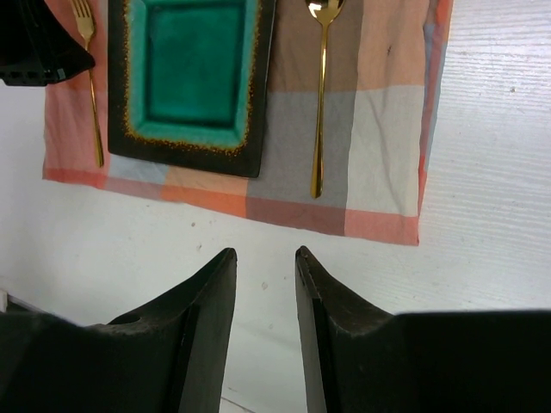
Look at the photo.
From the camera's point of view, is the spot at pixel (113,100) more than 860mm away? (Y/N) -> N
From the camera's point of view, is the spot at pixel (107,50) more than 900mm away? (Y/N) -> N
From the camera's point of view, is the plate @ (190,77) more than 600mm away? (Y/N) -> N
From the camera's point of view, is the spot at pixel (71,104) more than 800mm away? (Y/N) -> N
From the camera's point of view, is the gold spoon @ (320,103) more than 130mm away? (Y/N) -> Y
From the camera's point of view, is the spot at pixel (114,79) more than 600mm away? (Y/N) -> N
